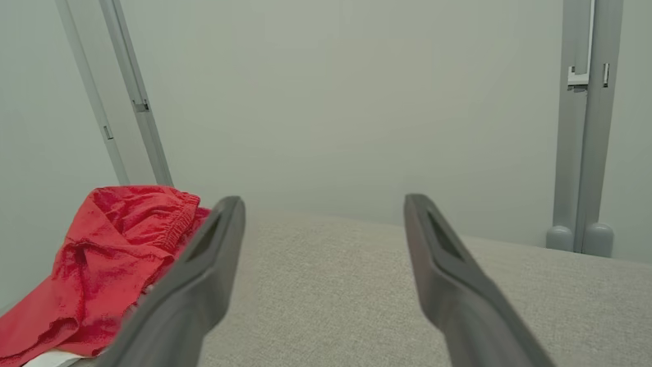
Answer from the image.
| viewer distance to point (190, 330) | 0.07 m |
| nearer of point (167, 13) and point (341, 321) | point (341, 321) |
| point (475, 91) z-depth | 0.64 m |
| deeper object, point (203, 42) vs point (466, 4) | point (203, 42) |
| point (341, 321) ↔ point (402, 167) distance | 0.45 m |
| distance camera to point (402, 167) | 0.74 m |
